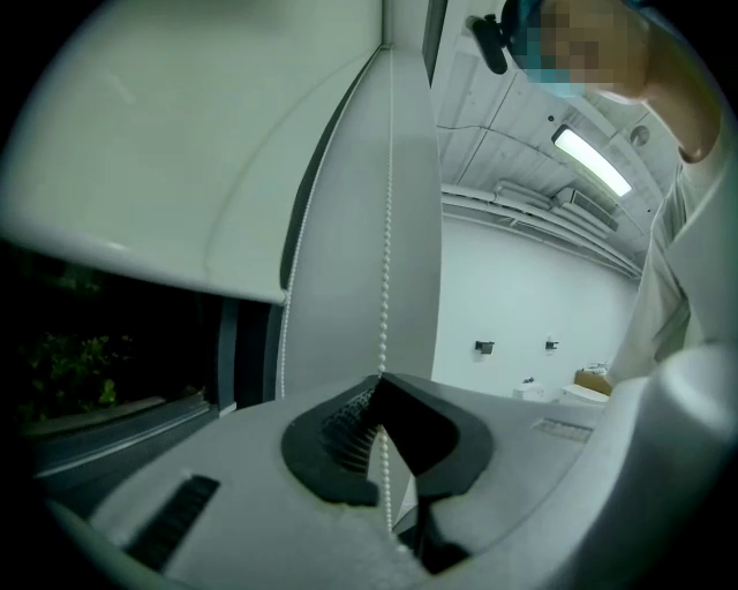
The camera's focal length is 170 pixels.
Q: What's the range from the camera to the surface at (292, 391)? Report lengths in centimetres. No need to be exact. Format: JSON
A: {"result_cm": 23}
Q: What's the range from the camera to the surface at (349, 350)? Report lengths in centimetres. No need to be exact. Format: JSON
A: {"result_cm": 23}
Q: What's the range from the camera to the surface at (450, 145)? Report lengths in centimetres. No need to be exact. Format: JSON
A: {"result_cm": 125}
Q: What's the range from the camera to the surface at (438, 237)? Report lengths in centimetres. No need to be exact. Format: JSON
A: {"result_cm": 25}
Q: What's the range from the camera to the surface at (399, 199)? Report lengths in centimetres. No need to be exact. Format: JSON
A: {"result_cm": 26}
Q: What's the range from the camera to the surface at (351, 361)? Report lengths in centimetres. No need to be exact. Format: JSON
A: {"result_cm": 23}
